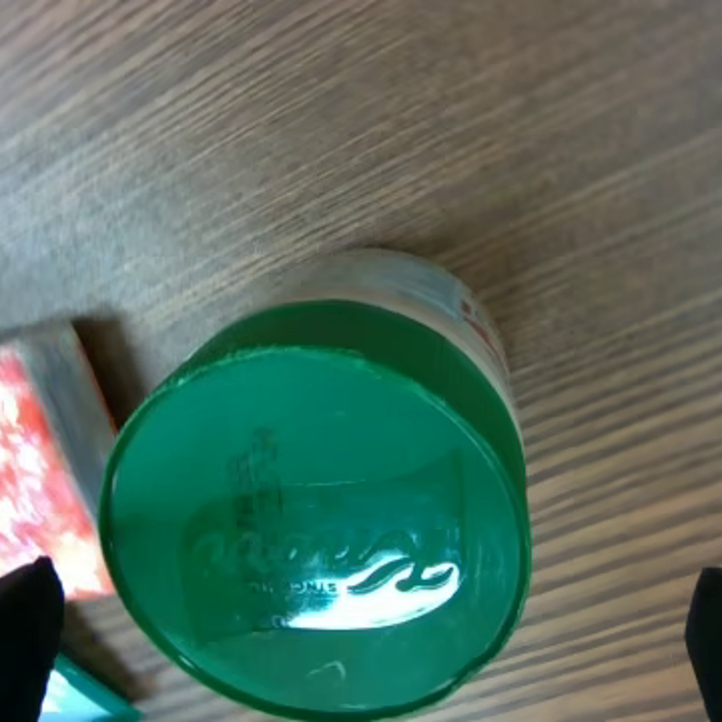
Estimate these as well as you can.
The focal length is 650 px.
So how far away from us is the green-lidded jar in this picture in centimetres? A rough figure will do. Format: JSON
Answer:
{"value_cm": 10}
In image space from the wrist cam, does the gripper go up or down toward the green-lidded jar? Format: JSON
Answer:
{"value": "up"}
